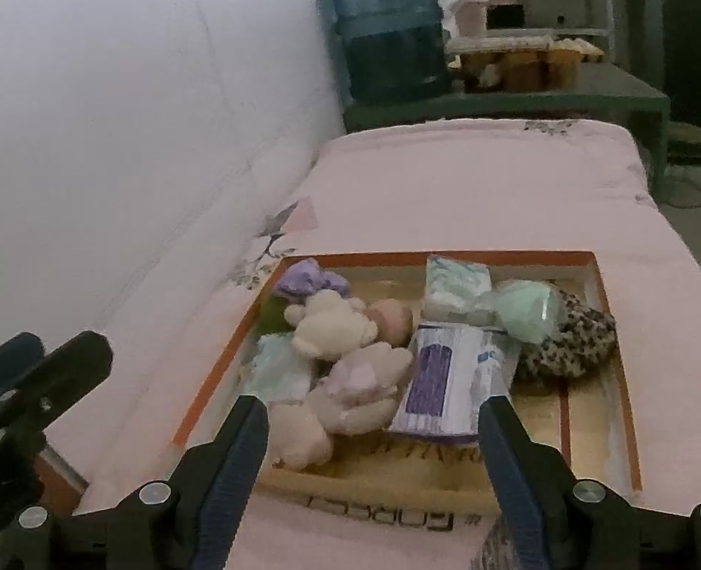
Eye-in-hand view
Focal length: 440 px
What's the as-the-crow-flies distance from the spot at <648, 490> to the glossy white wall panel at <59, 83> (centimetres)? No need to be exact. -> approx. 52 centimetres
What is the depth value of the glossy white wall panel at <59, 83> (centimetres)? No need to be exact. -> approx. 28 centimetres
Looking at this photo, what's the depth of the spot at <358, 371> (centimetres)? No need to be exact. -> approx. 26 centimetres
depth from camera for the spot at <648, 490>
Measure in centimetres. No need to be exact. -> approx. 20 centimetres
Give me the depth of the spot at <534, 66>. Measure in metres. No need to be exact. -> approx. 0.87 metres
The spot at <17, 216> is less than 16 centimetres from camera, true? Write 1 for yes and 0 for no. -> 0
